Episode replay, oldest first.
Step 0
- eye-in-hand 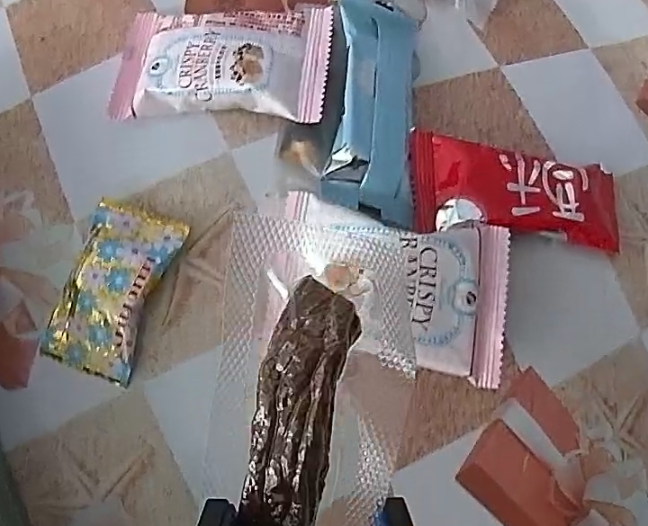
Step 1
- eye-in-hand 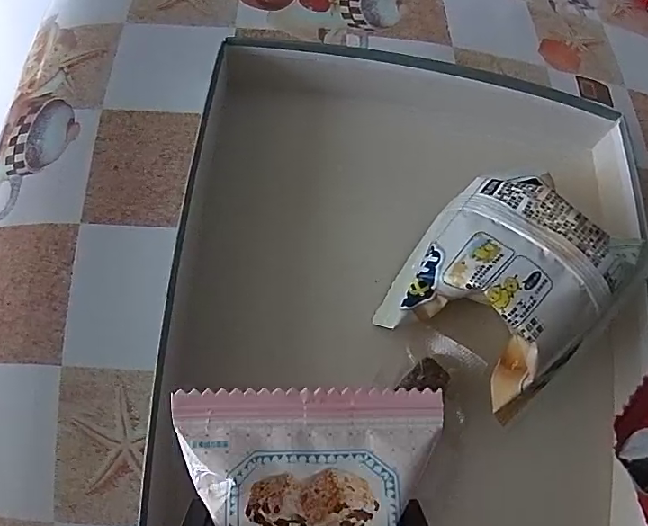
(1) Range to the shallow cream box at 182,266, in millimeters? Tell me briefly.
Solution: Looks like 208 mm.
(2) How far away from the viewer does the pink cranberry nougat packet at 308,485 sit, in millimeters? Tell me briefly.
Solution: Estimated at 104 mm.
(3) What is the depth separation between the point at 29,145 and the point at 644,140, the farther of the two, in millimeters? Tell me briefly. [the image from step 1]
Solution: Approximately 55 mm.
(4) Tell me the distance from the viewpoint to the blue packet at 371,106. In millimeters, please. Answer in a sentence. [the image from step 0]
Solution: I'd estimate 196 mm.
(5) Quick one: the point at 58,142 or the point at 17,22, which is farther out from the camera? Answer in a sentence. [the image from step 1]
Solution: The point at 17,22 is further.
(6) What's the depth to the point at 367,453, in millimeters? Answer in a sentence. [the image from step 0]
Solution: It's roughly 123 mm from the lens.
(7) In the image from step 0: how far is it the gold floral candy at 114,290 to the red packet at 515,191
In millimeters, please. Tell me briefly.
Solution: Just about 146 mm.
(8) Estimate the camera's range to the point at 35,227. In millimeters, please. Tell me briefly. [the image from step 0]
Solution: About 188 mm.
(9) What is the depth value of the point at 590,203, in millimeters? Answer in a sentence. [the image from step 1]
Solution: I'd say 273 mm.
